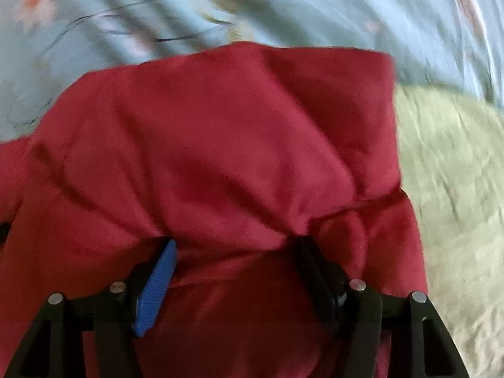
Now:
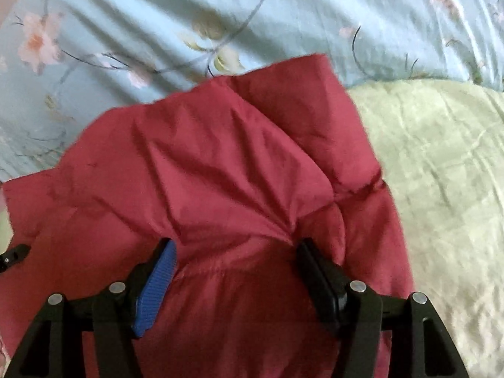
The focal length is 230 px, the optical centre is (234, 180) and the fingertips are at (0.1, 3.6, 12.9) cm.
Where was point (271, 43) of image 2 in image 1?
[292, 25]
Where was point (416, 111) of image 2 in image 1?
[432, 120]
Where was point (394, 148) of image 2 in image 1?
[409, 155]
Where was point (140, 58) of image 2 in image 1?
[145, 23]
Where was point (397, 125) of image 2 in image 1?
[413, 131]
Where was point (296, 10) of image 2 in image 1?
out of view
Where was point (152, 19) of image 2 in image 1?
out of view
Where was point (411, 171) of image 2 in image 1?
[424, 181]
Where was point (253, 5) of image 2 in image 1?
out of view
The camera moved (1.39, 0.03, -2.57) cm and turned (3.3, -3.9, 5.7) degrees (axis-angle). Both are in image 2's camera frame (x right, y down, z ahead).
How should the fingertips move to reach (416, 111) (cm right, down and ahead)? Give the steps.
Same point in image 1: (432, 120)
Lens distortion: too large to triangulate
Estimated depth: about 18.3 cm
Right of the camera: about 19.8 cm
Down from the camera: about -7.4 cm
Offset = (right, down, depth) - fingertips = (19.8, -7.4, 18.3) - (0.1, 3.6, 12.9) = (19.7, -11.0, 5.4) cm
Between the fingers? no
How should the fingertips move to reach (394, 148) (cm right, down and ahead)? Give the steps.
Same point in image 1: (409, 155)
Lens distortion: too large to triangulate
Estimated depth: about 17.9 cm
Right of the camera: about 15.3 cm
Down from the camera: about -3.0 cm
Offset = (right, down, depth) - fingertips = (15.3, -3.0, 17.9) - (0.1, 3.6, 12.9) = (15.2, -6.6, 5.0) cm
Between the fingers? no
